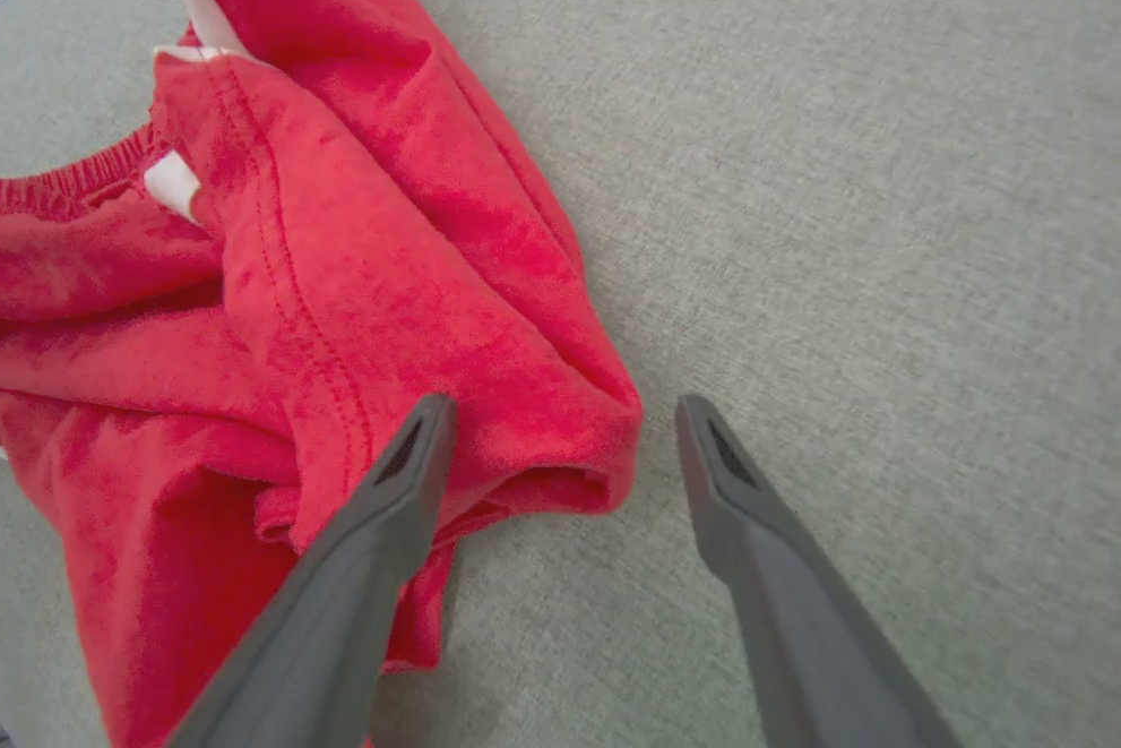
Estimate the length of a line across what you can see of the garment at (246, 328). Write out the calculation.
Real size ≈ 16.7 cm
Edge pixels: (12, 466), (532, 161)
Apparent size = √((532 − 12)² + (466 − 161)²) = 603 px
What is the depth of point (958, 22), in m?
0.176
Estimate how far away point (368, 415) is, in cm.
11.4
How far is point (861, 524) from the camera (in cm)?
12.2
